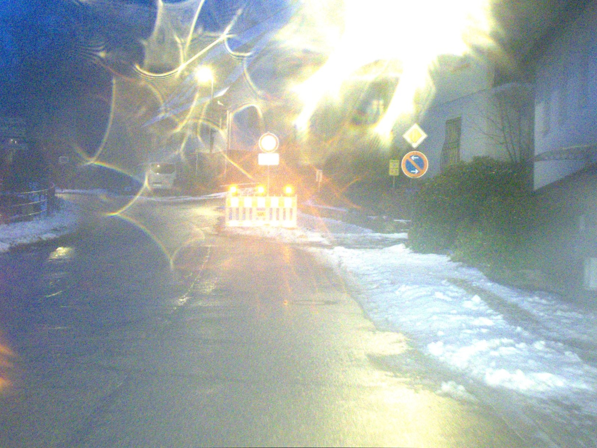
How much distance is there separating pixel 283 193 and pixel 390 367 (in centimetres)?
2729

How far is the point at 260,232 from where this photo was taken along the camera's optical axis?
125ft

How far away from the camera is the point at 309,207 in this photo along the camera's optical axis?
38351 mm

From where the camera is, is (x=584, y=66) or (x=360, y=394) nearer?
(x=360, y=394)

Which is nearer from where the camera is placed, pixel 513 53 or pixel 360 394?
pixel 360 394

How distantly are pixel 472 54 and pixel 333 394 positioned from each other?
2687 cm

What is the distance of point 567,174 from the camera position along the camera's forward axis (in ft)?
76.9

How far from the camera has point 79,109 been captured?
38848 millimetres

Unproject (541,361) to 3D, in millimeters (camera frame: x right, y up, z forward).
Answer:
(2094, -1174, 10999)

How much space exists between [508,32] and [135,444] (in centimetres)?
2695

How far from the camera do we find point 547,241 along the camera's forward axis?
2050 cm

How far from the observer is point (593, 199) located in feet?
68.8

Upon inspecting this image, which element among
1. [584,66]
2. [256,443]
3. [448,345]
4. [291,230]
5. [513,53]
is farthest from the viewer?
[291,230]

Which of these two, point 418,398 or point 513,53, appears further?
point 513,53

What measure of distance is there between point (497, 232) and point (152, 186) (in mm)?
54677

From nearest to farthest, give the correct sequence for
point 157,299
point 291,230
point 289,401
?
point 289,401 < point 157,299 < point 291,230

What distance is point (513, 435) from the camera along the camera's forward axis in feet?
27.8

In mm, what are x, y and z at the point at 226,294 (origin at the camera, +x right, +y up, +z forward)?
(-2167, -2109, 38293)

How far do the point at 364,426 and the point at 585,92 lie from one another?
562 inches

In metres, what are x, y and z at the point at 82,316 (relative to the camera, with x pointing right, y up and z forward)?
(-2.62, -1.12, 15.54)

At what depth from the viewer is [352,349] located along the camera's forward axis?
1274cm

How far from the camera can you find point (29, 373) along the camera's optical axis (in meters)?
10.8

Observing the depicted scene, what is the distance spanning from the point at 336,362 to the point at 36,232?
21.9 m
